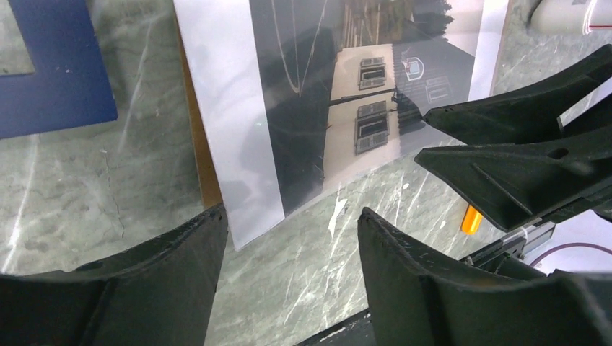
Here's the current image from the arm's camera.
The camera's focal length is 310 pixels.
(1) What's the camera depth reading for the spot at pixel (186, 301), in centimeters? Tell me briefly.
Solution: Roughly 9.5 cm.
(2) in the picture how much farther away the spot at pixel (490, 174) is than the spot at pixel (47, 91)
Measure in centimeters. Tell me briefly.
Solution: The gap is 9.6 cm.
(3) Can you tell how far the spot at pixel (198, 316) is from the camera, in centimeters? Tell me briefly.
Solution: The camera is 10.7 cm from the spot at pixel (198, 316).
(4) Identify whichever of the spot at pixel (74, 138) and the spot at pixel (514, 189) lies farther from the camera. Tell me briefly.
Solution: Probably the spot at pixel (514, 189).
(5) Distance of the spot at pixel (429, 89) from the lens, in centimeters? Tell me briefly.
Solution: About 26.0 cm from the camera.
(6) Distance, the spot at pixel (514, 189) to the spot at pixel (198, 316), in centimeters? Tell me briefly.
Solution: That's roughly 20.1 cm.
